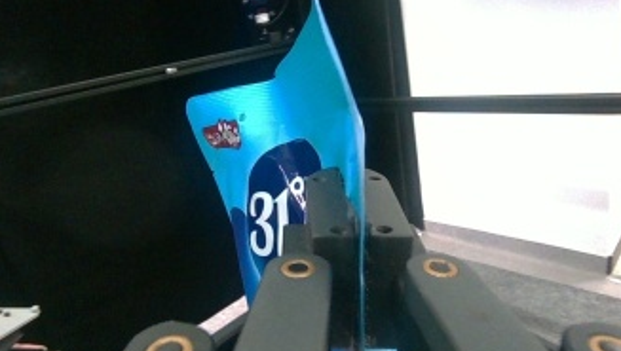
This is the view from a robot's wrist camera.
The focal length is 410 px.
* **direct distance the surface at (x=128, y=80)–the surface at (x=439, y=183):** 135 cm
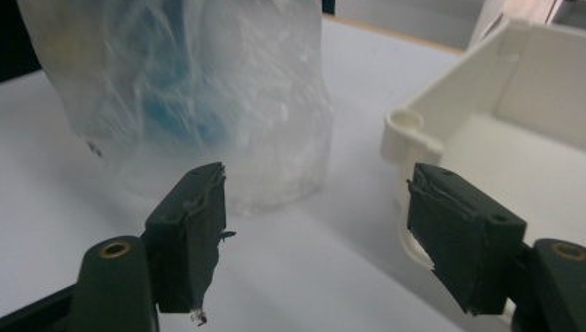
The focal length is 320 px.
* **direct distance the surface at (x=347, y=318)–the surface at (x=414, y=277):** 5 cm
